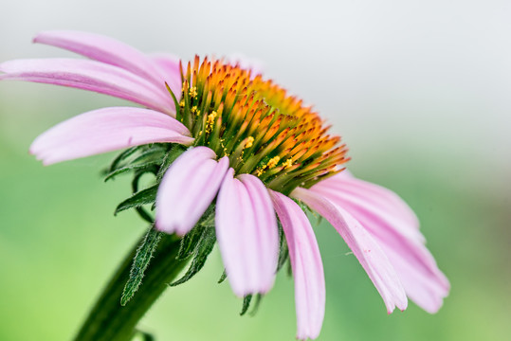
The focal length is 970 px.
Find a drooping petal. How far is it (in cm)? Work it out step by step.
Pixel: (106, 134)
Edge pixels: (30, 147), (182, 124)
Size in pixels = sqrt((182 - 30)**2 + (147 - 124)**2) = 154 px
Actual size ~ 2.4 cm
Depth = focal length * actual size / size in pixels = 970 * 2.4 / 154 = 15.1 cm
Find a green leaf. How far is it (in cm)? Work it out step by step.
Pixel: (140, 263)
Edge pixels: (122, 305), (155, 229)
Size in pixels = sqrt((155 - 122)**2 + (305 - 229)**2) = 83 px
Actual size ~ 1.3 cm
Depth = focal length * actual size / size in pixels = 970 * 1.3 / 83 = 15.2 cm
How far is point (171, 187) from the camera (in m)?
0.142
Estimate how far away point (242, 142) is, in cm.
16.9
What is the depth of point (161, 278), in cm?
17.0
